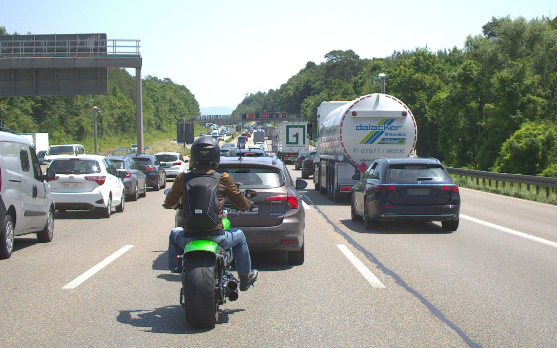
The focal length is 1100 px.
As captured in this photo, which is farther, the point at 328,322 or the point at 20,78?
the point at 20,78

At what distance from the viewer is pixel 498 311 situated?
35.4 ft

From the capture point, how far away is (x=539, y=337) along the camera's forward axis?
9315 mm

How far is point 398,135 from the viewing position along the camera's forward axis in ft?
108

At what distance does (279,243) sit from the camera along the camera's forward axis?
1397cm

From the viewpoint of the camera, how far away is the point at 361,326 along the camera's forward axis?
988 centimetres

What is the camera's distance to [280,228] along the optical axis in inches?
554

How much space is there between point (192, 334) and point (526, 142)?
67.9 meters

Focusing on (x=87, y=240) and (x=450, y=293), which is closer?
(x=450, y=293)

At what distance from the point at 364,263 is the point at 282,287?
123 inches

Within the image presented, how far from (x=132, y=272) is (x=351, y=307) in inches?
166

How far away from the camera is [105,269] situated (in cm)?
1446

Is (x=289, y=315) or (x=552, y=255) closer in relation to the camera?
(x=289, y=315)

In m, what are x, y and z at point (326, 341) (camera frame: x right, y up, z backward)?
(0.39, -1.37, -9.05)

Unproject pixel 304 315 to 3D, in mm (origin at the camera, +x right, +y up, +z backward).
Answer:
(250, -1324, -10410)

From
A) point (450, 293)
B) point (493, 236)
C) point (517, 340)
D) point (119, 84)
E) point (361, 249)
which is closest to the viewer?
point (517, 340)

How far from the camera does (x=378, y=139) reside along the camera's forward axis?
1296 inches

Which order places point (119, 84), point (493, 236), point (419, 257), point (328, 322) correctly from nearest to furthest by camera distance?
point (328, 322)
point (419, 257)
point (493, 236)
point (119, 84)

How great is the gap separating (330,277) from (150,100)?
5909 cm

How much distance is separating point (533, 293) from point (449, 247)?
6.07 metres

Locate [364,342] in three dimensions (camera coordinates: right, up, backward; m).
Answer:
(0.71, -1.38, -9.07)

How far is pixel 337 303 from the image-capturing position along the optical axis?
11.3m

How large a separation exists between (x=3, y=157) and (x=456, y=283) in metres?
6.48
